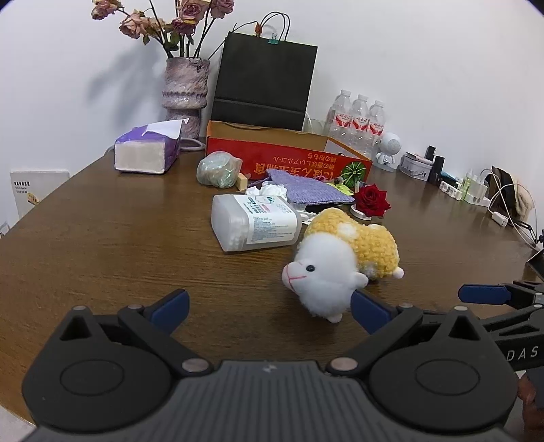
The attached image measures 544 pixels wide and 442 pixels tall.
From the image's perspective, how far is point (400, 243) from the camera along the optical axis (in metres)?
0.348

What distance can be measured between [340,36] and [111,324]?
35.69 inches

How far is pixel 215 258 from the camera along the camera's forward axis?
251mm

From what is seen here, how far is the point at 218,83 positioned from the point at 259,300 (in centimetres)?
59.9

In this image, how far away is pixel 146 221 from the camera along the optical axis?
0.285 m

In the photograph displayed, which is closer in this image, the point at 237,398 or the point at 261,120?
the point at 237,398

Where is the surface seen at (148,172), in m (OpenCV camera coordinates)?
(-0.219, -0.101, 0.410)

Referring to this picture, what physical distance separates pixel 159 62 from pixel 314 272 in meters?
0.807

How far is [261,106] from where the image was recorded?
638 millimetres

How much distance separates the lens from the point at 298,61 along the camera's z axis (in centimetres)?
58.0

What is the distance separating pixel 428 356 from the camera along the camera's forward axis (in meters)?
0.055

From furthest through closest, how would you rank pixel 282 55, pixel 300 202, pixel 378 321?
1. pixel 282 55
2. pixel 300 202
3. pixel 378 321

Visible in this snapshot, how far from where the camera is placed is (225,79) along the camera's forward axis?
23.02 inches

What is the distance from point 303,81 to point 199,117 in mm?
316

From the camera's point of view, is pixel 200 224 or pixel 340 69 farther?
pixel 340 69

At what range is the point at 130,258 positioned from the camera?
0.735ft

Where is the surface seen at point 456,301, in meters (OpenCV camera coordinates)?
(0.232, 0.090, 0.245)
